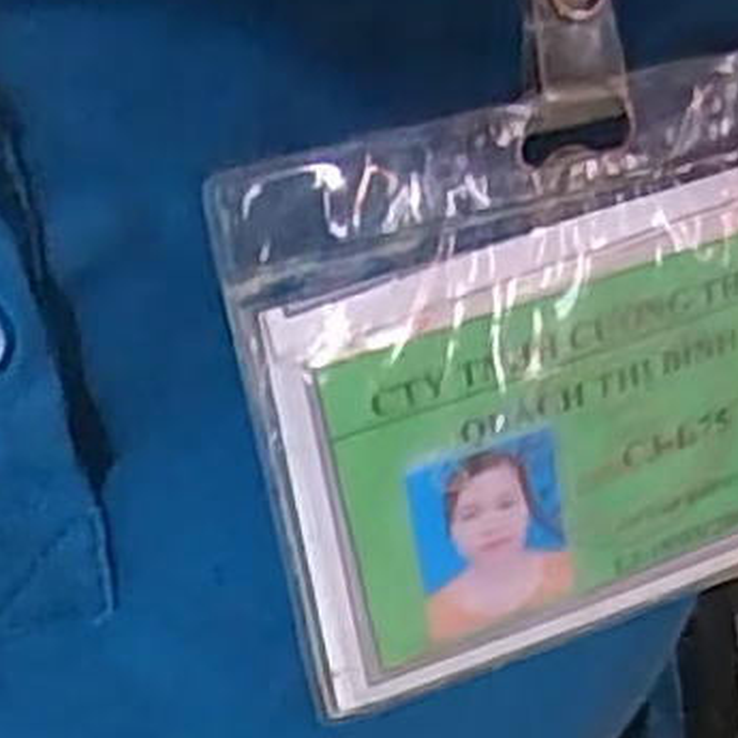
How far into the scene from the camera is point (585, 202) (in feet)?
0.562

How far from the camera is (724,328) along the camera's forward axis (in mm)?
187

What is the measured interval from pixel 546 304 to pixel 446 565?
40 mm

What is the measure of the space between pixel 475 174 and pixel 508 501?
0.048m

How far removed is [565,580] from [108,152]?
8.8 cm

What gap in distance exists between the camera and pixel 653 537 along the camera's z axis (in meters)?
0.193

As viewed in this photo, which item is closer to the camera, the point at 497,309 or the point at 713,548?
the point at 497,309

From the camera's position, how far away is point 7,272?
6.94 inches

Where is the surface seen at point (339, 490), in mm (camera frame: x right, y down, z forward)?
(-4, 17, 175)

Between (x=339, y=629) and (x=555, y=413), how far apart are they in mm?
43

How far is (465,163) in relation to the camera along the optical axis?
0.164 m

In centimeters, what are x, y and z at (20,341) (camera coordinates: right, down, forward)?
(-4.7, -0.4, 17.9)

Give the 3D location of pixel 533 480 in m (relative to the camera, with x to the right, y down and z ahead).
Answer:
(0.024, 0.016, 0.183)

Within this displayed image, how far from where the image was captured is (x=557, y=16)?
16.1 cm

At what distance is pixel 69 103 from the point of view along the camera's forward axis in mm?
169

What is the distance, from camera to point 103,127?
0.173m

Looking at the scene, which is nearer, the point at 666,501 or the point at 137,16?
the point at 137,16

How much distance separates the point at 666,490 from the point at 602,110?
2.31 inches

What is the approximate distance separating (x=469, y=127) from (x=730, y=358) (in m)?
0.056

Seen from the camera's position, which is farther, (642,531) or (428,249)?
(642,531)

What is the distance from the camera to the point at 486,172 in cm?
16.5
